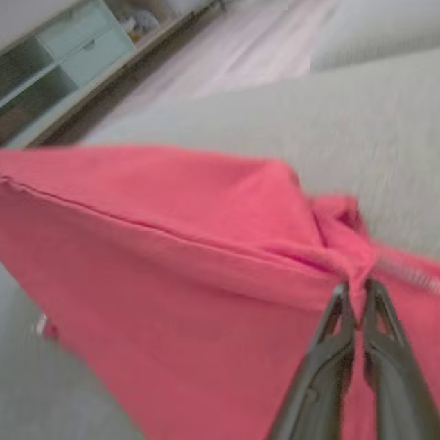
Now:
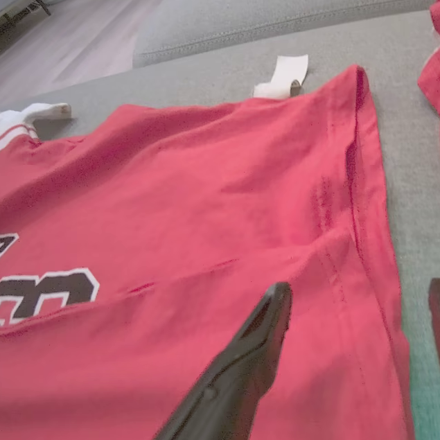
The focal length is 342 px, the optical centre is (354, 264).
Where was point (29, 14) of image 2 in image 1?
[209, 11]
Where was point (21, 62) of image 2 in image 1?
[200, 54]
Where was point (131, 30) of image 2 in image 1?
[293, 27]
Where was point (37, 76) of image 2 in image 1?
[213, 67]
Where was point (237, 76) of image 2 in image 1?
out of view
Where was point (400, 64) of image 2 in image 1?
out of view
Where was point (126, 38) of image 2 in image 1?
[288, 35]
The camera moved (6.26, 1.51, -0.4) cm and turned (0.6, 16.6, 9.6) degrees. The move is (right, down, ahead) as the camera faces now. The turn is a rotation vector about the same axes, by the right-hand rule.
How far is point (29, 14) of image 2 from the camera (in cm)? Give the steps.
In image 1: (209, 11)
Lens distortion: too large to triangulate
Depth ≈ 230.5 cm
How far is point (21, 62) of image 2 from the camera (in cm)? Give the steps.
In image 1: (200, 54)
Lens distortion: too large to triangulate
Depth ≈ 170.2 cm
